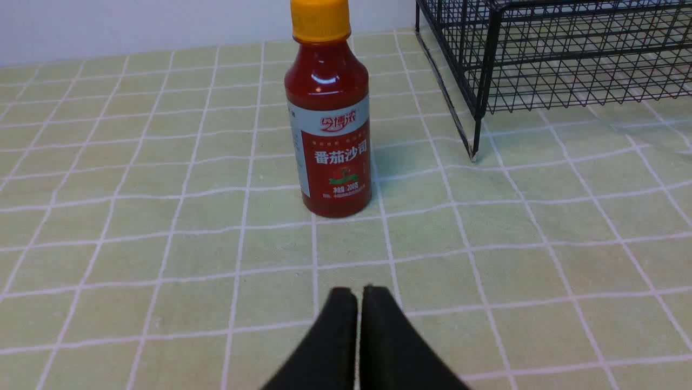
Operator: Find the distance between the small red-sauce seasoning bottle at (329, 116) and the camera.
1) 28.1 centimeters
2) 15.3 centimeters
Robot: 1
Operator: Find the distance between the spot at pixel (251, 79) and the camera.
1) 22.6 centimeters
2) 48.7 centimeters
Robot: 2
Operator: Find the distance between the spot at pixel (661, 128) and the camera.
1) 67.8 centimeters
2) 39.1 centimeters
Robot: 2
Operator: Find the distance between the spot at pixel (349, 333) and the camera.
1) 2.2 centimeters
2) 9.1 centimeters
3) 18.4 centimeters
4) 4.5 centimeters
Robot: 2
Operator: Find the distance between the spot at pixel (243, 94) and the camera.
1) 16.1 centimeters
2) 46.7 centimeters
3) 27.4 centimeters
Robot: 2
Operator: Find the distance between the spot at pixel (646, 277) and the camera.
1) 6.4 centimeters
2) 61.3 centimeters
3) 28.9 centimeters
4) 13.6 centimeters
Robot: 3
